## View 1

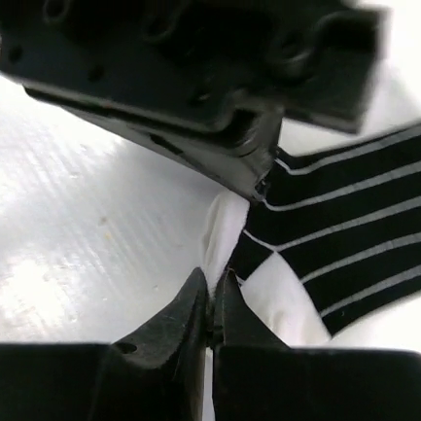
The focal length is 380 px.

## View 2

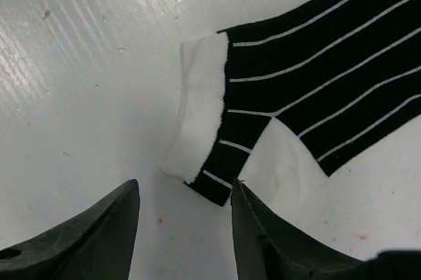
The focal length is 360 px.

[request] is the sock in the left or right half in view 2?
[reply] right
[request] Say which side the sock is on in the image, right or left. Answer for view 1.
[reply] right
